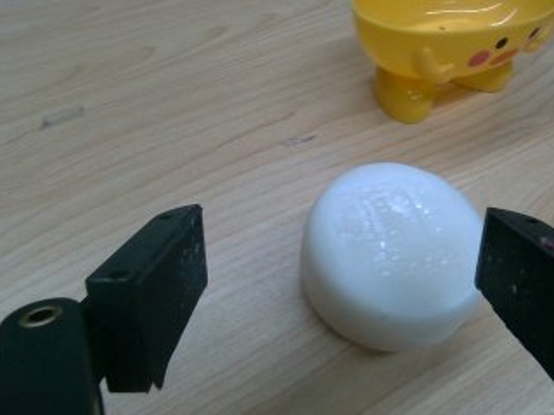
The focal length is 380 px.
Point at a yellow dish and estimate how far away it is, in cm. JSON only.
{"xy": [435, 42], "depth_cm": 16.1}
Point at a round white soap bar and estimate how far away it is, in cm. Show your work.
Location: (395, 227)
Edge pixels: (388, 350), (393, 165)
Size in pixels = √((393 − 388)² + (350 − 165)²) = 185 px
Real size ≈ 6.5 cm
Distance = focal length × real size / size in pixels = 380 × 6.5 / 185 = 13.4 cm
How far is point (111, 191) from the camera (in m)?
0.173
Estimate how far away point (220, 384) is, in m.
0.130
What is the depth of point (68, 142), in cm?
18.8
